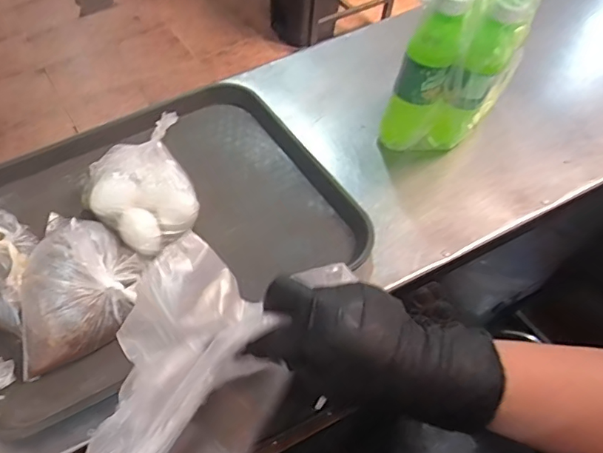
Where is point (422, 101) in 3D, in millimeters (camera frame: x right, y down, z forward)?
(131, -139, 607)

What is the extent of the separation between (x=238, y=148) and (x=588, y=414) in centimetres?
46.5

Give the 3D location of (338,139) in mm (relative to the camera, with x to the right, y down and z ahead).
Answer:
(43, -112, 679)

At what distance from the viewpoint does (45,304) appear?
0.418 meters

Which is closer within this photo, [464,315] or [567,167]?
[567,167]

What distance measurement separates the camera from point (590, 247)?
0.958 meters

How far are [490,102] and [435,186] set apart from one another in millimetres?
122

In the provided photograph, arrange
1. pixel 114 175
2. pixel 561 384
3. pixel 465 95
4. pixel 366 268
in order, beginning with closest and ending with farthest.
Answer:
pixel 561 384
pixel 114 175
pixel 366 268
pixel 465 95

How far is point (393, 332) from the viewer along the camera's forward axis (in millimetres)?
319

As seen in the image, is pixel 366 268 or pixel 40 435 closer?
pixel 40 435

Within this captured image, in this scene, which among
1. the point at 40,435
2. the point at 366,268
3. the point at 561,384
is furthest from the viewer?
the point at 366,268

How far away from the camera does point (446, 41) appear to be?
564 millimetres

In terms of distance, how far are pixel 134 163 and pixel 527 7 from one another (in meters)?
0.416

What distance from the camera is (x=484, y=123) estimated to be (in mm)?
684

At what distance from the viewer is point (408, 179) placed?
24.79 inches

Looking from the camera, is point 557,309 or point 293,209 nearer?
point 293,209

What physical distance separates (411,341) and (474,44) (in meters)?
0.367

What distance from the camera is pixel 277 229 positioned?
0.581 m

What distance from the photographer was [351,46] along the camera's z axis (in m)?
0.797

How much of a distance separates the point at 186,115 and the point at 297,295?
1.399ft

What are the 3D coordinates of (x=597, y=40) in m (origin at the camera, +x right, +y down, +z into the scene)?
(0.516, -0.324, 1.017)

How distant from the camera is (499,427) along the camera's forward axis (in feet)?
1.160

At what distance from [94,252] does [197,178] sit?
0.209 m
